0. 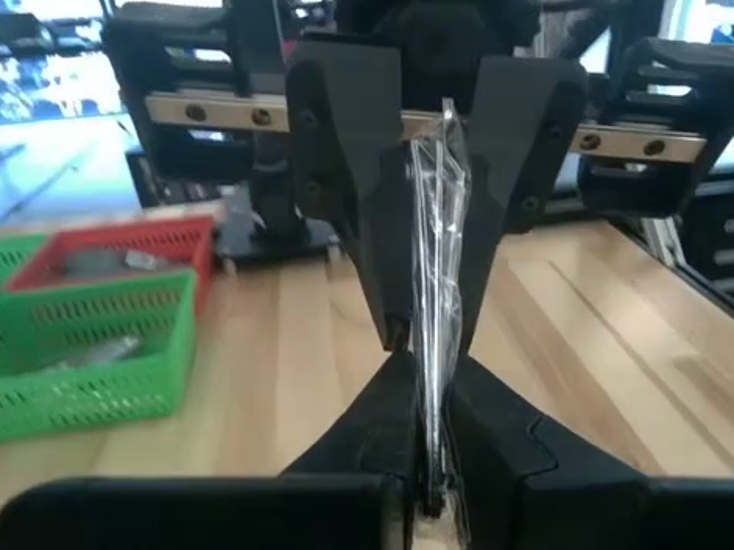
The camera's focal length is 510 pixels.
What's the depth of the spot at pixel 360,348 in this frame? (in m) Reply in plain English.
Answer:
It's about 0.397 meters away.
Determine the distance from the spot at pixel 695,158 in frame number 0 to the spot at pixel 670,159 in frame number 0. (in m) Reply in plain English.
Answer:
I'd say 0.007 meters.
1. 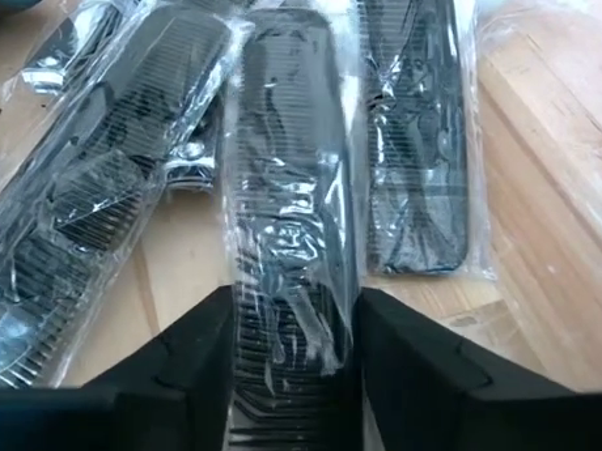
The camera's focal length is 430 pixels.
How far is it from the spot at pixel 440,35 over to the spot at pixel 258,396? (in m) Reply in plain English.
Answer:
About 0.111 meters apart.
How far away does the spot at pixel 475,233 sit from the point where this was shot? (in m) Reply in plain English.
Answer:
Somewhere near 0.118 meters.
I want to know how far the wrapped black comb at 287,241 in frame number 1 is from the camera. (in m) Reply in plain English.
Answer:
Its depth is about 0.097 meters.
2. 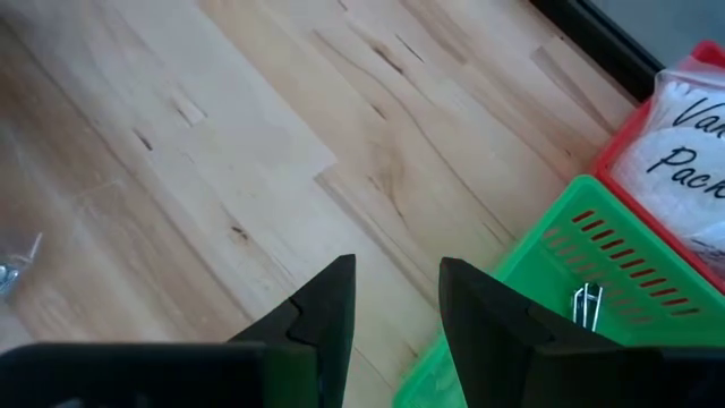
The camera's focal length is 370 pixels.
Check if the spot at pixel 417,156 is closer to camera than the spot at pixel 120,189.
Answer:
Nope.
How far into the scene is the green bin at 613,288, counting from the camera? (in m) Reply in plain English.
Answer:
About 0.213 meters from the camera.
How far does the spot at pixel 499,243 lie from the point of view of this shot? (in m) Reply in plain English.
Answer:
I'd estimate 0.231 meters.
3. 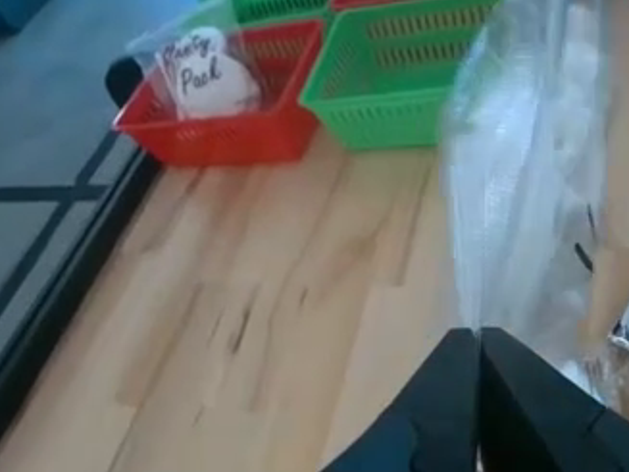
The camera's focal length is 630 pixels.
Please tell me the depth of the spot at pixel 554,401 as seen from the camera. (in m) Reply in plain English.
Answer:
Roughly 0.072 meters.
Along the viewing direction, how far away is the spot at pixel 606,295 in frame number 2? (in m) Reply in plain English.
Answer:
It's about 0.220 meters away.
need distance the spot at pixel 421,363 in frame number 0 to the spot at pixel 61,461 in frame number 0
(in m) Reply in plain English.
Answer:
Roughly 0.319 meters in a straight line.
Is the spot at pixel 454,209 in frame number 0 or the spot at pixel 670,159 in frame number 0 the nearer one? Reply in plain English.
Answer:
The spot at pixel 454,209 in frame number 0, by the look of it.
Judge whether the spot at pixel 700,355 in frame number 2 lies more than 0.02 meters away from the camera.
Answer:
Yep.
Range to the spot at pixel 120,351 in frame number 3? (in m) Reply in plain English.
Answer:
0.439 meters, roughly.
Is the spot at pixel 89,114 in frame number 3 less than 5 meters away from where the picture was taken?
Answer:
Yep.
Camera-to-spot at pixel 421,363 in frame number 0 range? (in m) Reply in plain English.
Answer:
About 0.096 meters.
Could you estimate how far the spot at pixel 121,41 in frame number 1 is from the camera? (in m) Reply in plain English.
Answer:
The camera is 0.117 meters from the spot at pixel 121,41 in frame number 1.
